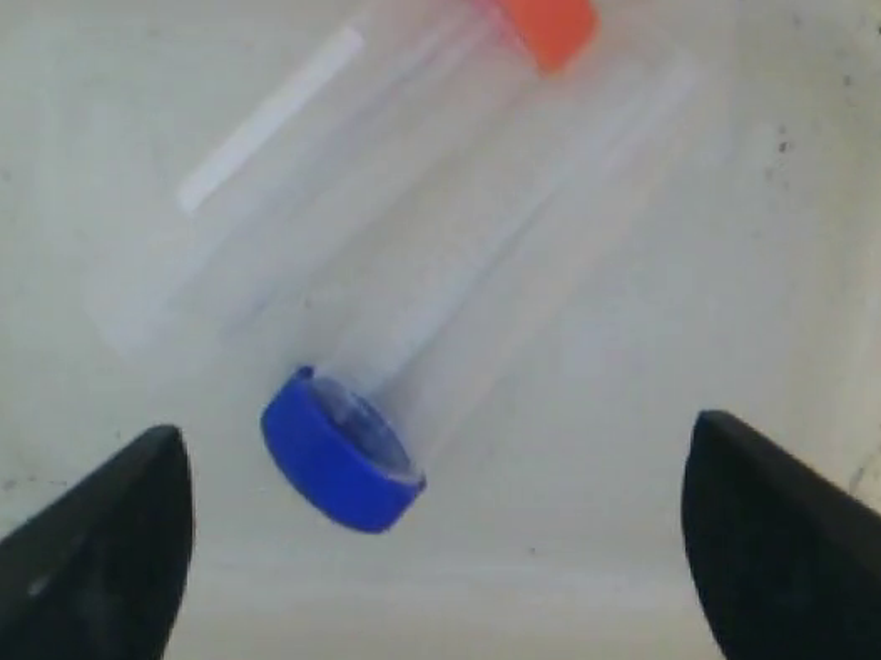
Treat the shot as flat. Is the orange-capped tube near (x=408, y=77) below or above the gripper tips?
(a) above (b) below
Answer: (a)
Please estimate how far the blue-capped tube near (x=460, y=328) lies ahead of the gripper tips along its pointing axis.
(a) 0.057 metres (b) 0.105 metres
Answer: (a)
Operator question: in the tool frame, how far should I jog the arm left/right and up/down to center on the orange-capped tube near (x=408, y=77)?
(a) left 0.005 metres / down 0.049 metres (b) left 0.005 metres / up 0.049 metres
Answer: (b)
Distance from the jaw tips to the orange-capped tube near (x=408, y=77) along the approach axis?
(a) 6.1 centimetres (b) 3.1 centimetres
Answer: (a)
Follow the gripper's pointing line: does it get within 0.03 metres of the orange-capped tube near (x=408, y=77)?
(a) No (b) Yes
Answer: (a)
